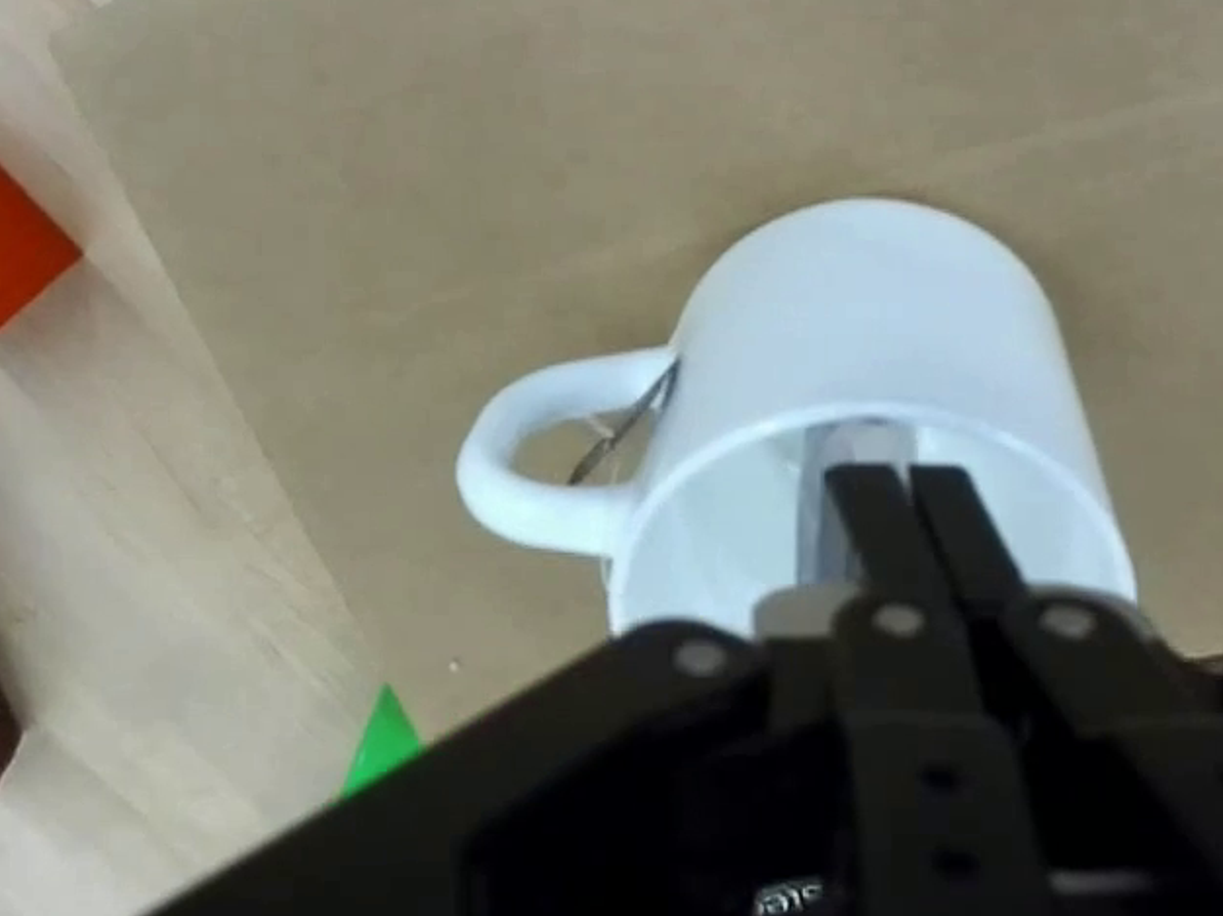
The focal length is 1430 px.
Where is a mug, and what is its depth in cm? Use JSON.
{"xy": [866, 321], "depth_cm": 22.9}
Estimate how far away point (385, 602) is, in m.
0.345
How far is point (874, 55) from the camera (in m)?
0.266
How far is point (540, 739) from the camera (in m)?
0.108
